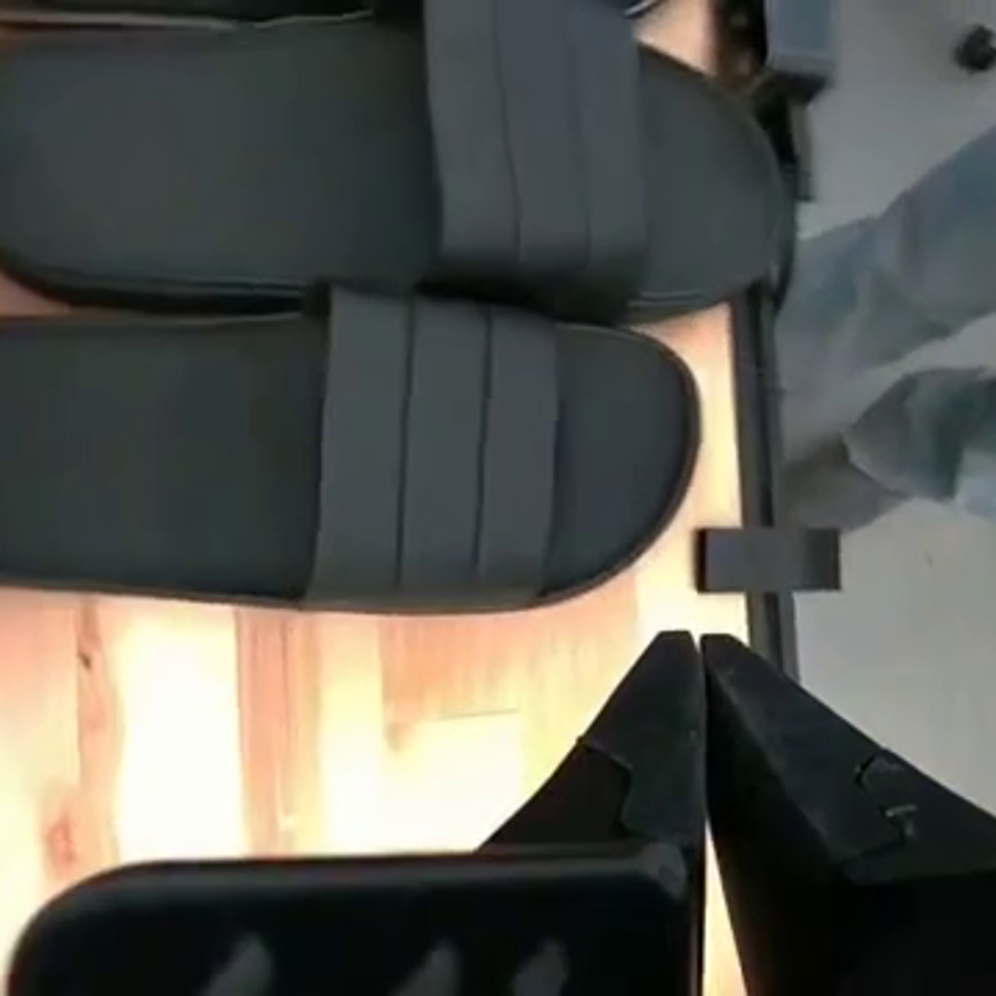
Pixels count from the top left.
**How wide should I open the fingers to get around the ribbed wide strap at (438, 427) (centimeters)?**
about 6.9 cm

